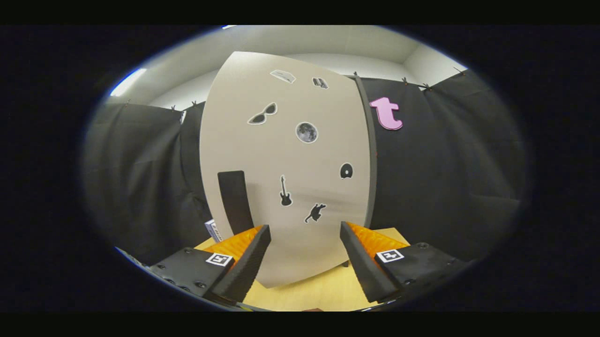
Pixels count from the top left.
Would point <417, 113> be farther from the viewpoint than point <218, 264>? (Y/N)
Answer: Y
Estimate the distance from the camera to point <413, 261>. Report lengths in centimeters.
Answer: 6.0 centimeters
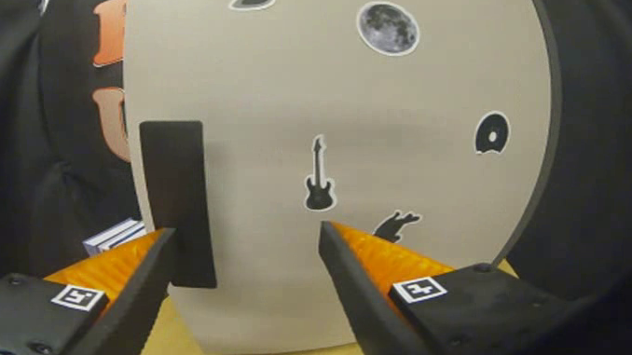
Estimate the distance from the camera to point <63, 25>. Report lengths in centimeters.
Answer: 79.1 centimeters
